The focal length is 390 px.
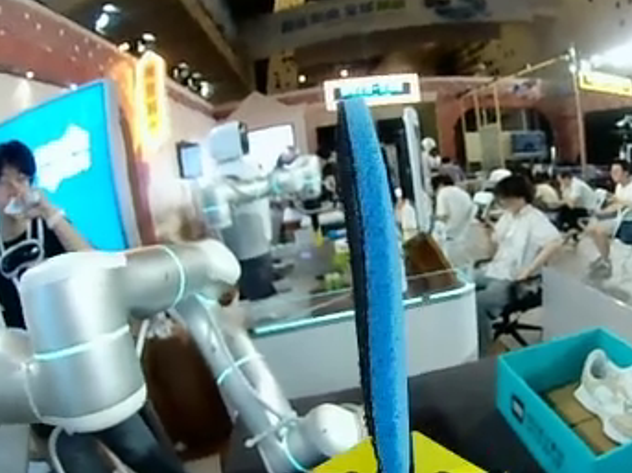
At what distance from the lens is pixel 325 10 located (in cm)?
630.1

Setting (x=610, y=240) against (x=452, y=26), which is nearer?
(x=610, y=240)

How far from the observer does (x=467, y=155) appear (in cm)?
637.0

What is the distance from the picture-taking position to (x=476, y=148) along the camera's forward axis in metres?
6.256

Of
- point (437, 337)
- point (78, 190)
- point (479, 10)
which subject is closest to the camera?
point (78, 190)

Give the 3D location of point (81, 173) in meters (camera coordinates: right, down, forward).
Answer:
(-0.889, -0.260, 1.258)

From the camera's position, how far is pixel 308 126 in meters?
7.011

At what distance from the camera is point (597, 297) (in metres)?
1.236

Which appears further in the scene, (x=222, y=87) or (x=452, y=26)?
(x=222, y=87)

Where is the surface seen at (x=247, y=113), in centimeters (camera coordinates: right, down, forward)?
(-135.2, -233.5, 704.9)

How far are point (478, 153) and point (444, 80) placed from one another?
151.3cm

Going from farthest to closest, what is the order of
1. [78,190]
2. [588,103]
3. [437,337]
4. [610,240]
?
[588,103]
[610,240]
[437,337]
[78,190]

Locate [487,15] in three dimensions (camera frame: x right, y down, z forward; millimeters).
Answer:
(2663, -3962, 5463)

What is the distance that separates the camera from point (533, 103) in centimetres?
570.1

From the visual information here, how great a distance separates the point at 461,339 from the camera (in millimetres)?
1477

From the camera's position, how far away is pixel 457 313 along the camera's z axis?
1.452 metres

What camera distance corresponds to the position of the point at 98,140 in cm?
125.1

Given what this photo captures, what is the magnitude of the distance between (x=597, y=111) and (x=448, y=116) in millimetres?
2645

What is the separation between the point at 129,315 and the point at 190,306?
0.257 metres

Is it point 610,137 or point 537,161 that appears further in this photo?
point 537,161

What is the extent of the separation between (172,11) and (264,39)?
2.488m

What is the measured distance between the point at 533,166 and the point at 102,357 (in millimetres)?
6726

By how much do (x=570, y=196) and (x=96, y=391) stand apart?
15.969ft
